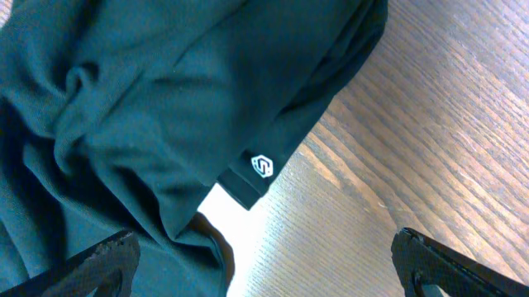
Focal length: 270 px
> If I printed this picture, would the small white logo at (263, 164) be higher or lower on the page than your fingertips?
higher
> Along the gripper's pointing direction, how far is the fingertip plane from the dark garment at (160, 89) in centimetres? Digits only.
10.8
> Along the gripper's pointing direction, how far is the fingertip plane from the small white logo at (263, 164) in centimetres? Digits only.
10.8
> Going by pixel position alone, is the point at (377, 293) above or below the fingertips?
below
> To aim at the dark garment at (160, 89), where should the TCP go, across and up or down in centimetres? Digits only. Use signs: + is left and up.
7.0, 2.9
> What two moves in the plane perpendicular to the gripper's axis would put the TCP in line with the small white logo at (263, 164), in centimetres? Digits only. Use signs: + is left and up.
0.2, -2.9
